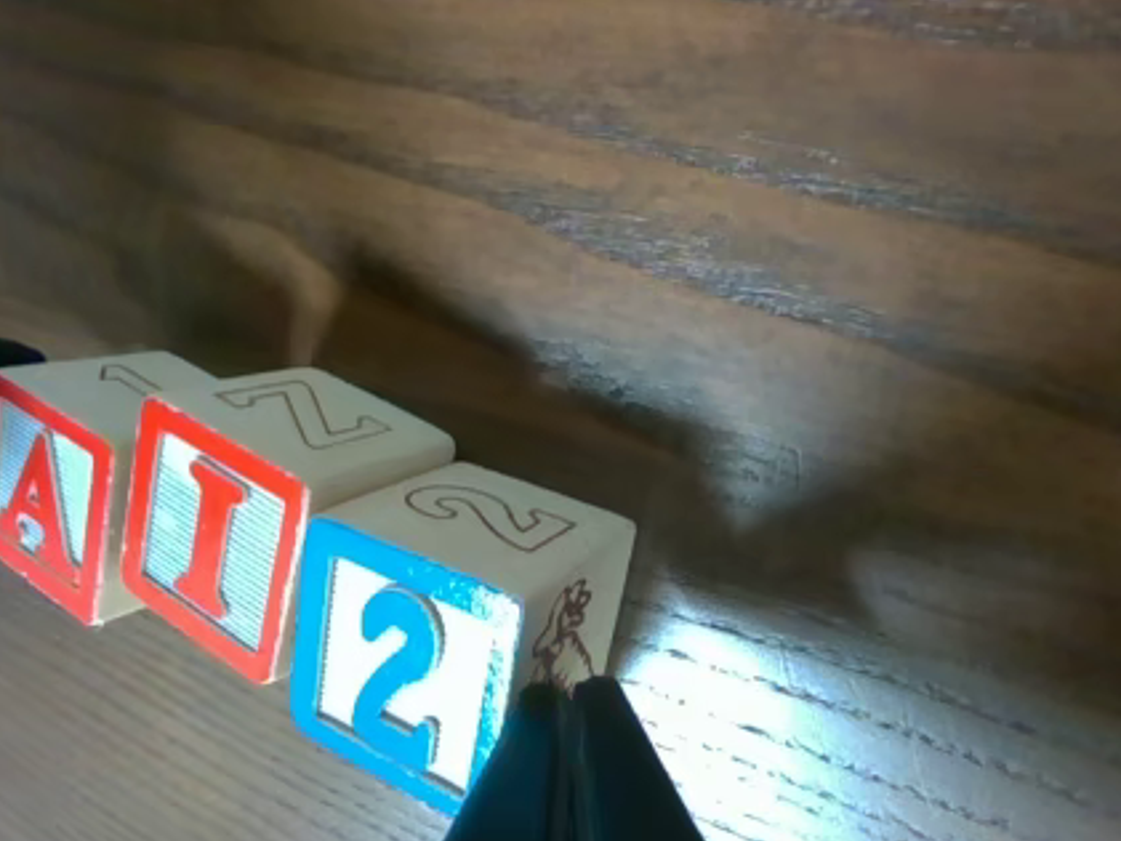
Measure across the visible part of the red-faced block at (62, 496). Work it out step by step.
Real span: about 3.6 cm
Edges: (34, 586), (107, 357)
Span in pixels = sqrt((107 - 34)^2 + (586 - 357)^2) = 240 px
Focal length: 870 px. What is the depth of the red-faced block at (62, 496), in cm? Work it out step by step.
Depth = focal length * real span / span in pixels = 870 * 3.6 / 240 = 13.1 cm
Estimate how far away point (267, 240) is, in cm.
13.5
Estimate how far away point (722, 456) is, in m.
0.106
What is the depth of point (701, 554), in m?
0.110
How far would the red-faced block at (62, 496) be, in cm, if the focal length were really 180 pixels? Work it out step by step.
Depth = focal length * real span / span in pixels = 180 * 3.6 / 240 = 2.7 cm
